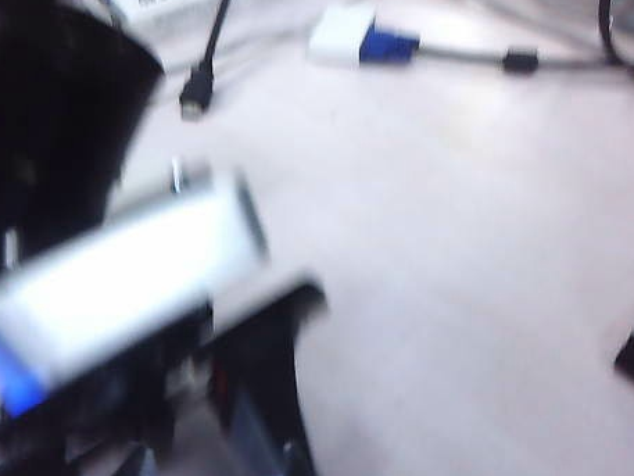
<question>i need the depth for point (439,132)</question>
<answer>0.415 m</answer>
<question>i need the depth for point (215,405)</question>
<answer>0.248 m</answer>
<question>i need the depth for point (433,340)</question>
<answer>0.311 m</answer>
<question>i need the depth for point (199,106)</question>
<answer>0.428 m</answer>
